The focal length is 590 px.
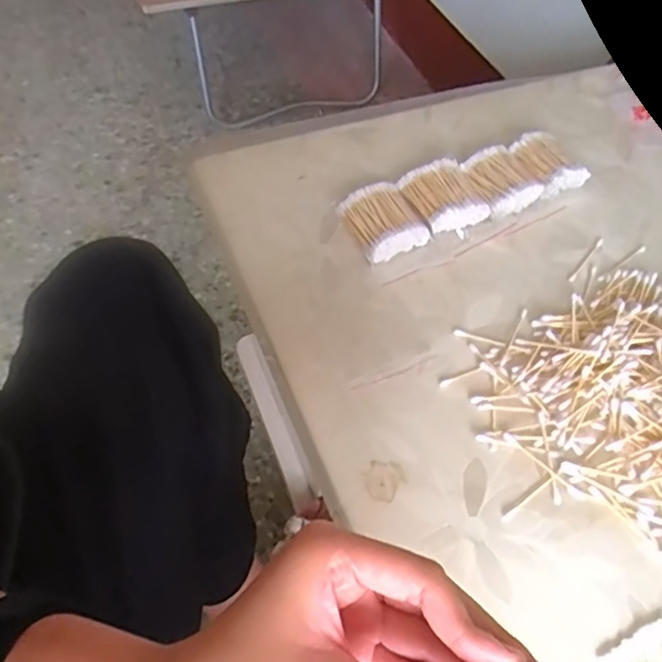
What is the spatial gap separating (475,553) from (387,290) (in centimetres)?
22.8

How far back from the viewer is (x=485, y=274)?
538mm

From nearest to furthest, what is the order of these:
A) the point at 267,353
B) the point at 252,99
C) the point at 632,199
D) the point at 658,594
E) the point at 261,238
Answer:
the point at 658,594 < the point at 267,353 < the point at 261,238 < the point at 632,199 < the point at 252,99

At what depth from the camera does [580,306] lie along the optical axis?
513mm

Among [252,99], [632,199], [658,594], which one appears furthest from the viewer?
[252,99]

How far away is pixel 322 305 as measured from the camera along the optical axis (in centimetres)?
52.0

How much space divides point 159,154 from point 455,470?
1.018m

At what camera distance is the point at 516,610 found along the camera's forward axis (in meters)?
0.391

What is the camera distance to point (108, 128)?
1.256 metres

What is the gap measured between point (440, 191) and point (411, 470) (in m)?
0.274

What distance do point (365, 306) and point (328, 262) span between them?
59mm

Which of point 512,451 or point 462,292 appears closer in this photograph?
point 512,451

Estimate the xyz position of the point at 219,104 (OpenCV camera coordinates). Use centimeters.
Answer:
(-24.3, -49.4, 129.2)

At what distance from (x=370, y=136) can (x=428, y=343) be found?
269 millimetres

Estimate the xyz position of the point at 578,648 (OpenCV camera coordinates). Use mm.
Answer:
(158, 203, 378)

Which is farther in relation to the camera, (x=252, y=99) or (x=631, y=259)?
(x=252, y=99)

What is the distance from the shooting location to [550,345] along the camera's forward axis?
19.29 inches

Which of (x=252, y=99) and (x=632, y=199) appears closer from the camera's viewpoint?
(x=632, y=199)

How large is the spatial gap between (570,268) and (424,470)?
0.819 feet

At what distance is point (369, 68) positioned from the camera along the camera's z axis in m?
1.352

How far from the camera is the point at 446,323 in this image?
0.511m

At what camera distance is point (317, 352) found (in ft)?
1.613

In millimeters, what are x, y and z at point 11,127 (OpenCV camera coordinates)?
(-688, -438, 1274)
